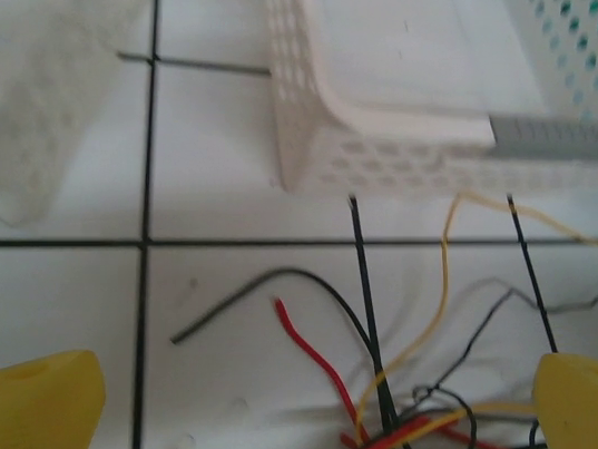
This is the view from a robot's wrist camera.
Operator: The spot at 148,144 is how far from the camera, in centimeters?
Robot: 20.8cm
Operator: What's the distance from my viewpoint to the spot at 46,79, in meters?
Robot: 0.144m
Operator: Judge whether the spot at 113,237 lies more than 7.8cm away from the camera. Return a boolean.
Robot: True
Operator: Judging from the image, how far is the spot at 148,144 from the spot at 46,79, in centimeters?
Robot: 6.6cm
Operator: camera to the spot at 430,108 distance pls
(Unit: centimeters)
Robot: 26.0cm
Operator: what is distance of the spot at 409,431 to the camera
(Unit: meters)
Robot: 0.182m
